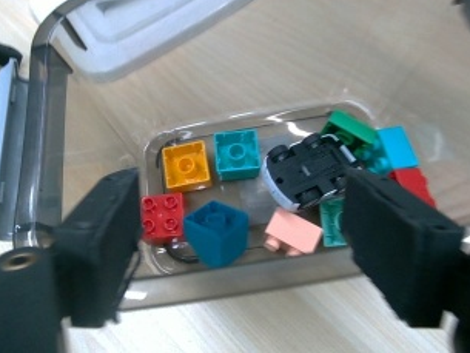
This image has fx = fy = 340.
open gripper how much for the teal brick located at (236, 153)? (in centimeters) 3.4cm
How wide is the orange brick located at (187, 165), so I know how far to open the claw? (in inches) 1.4in
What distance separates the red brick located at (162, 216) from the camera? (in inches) 9.4in
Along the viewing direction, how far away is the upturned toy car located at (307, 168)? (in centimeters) 22.3cm
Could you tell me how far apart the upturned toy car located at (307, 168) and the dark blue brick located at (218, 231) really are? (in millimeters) 73mm
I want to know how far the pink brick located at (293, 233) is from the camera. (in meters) 0.217m
